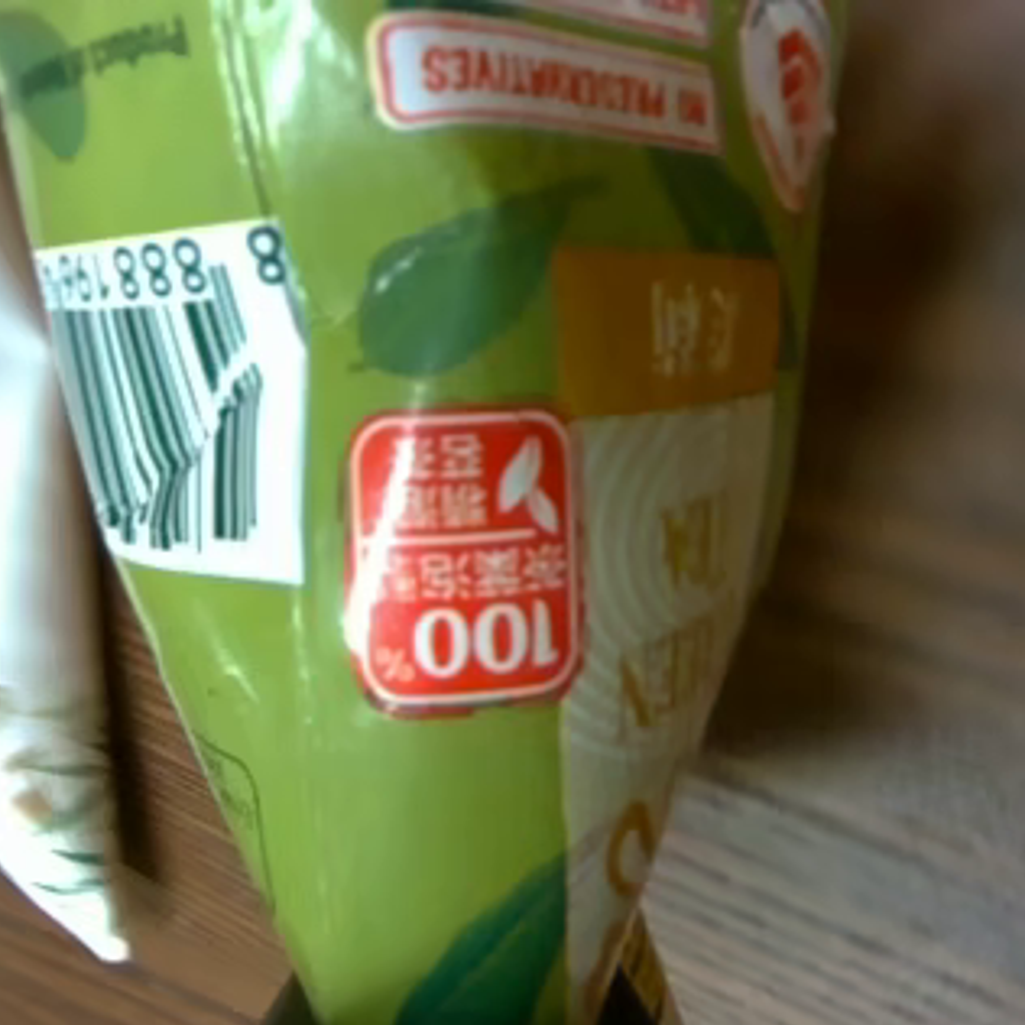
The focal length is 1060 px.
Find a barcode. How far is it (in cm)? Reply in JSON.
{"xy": [183, 368], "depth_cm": 6.3}
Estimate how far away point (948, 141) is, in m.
0.111
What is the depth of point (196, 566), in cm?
6.6
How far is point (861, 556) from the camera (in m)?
0.130
